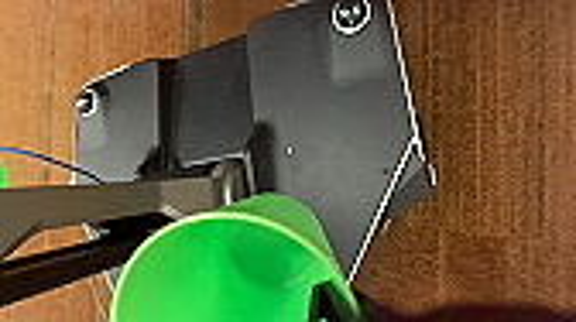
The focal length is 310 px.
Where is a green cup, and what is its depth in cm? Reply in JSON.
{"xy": [231, 265], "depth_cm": 18.1}
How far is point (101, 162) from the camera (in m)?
0.60
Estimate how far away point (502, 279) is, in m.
0.63
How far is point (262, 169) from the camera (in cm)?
45.3
